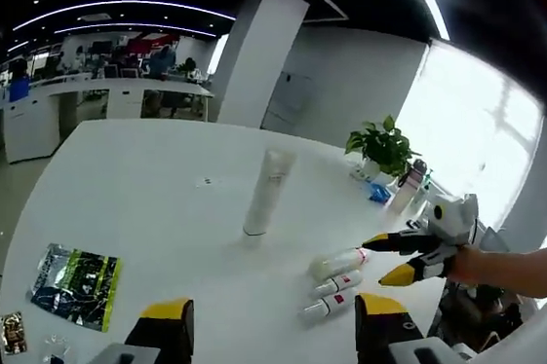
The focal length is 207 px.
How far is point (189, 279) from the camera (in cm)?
26.9
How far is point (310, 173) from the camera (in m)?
0.80
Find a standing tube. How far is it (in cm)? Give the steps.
Location: (267, 191)
Edge pixels: (254, 188), (279, 196)
Span in pixels = √((279 − 254)² + (196 − 188)²) = 26 px
Physical span ≈ 3.8 cm
Depth = focal length × physical span ÷ span in pixels = 207 × 3.8 ÷ 26 = 30.3 cm
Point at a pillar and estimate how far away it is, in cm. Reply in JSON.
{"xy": [251, 57], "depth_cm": 212.1}
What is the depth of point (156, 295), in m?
0.23
